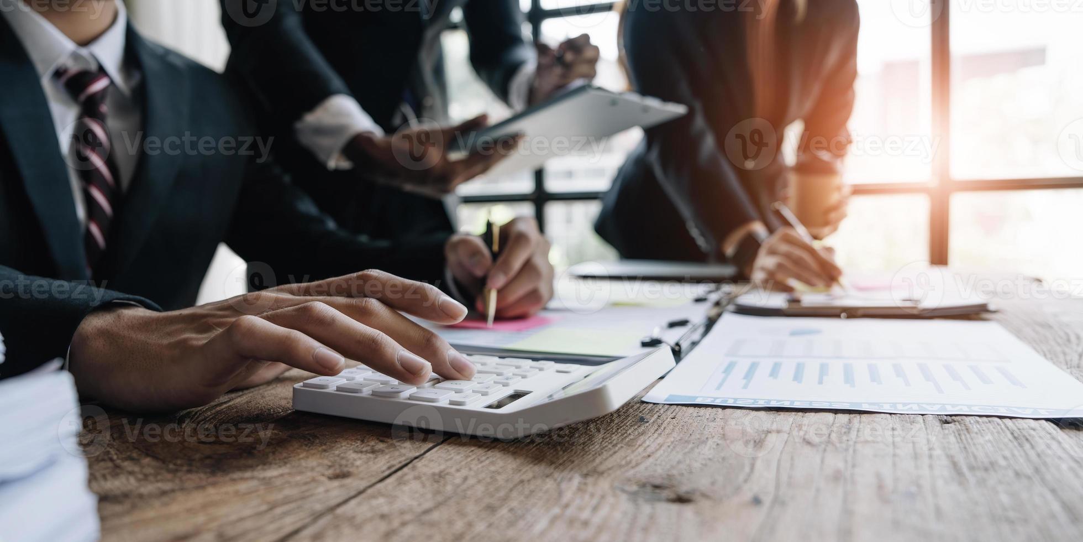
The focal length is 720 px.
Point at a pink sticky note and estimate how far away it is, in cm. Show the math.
Location: (506, 324)
Edges: (451, 326), (553, 320)
Size in pixels = √((553 − 451)² + (326 − 320)²) = 102 px
True size ≈ 9.4 cm
Distance from the camera = focal length × true size ÷ size in pixels = 720 × 9.4 ÷ 102 = 66.4 cm
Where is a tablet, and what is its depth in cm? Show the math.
Location: (568, 128)
Edges: (448, 154), (682, 104)
Size in pixels = √((682 − 448)² + (154 − 104)²) = 239 px
True size ≈ 25.1 cm
Distance from the camera = focal length × true size ÷ size in pixels = 720 × 25.1 ÷ 239 = 75.6 cm
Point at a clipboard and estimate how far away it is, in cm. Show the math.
Location: (853, 307)
Edges: (732, 305), (992, 309)
Size in pixels = √((992 − 732)² + (309 − 305)²) = 260 px
True size ≈ 24.9 cm
Distance from the camera = focal length × true size ÷ size in pixels = 720 × 24.9 ÷ 260 = 69.0 cm
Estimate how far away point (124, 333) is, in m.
0.43
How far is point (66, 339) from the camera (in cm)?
42.5
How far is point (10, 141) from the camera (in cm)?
59.3
